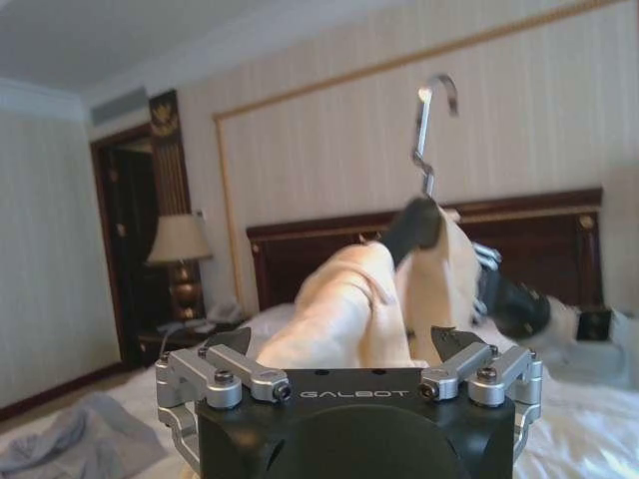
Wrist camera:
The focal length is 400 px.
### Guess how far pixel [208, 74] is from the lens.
271 centimetres

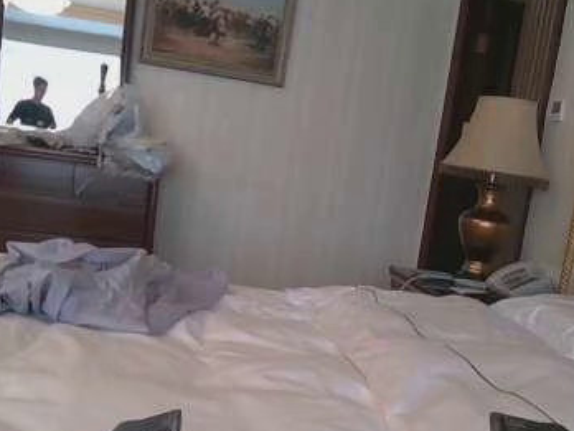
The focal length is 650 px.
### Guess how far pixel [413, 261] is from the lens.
391 centimetres

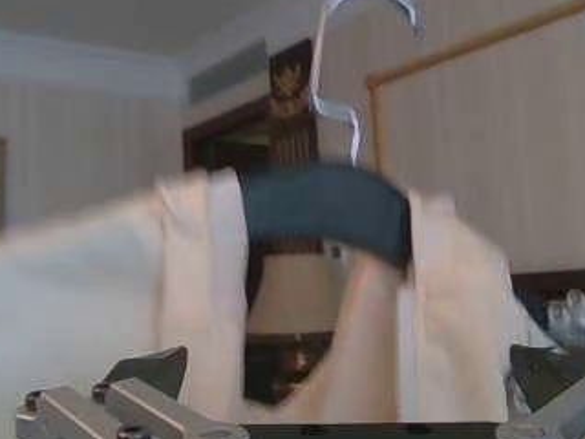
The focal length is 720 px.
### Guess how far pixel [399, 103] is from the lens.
268 centimetres

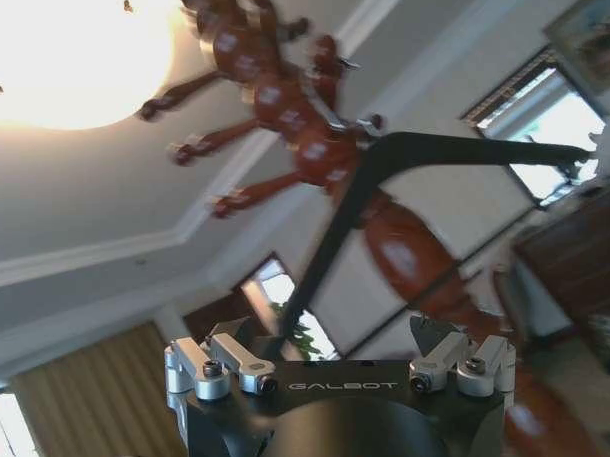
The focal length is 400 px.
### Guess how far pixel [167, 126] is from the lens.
233 centimetres

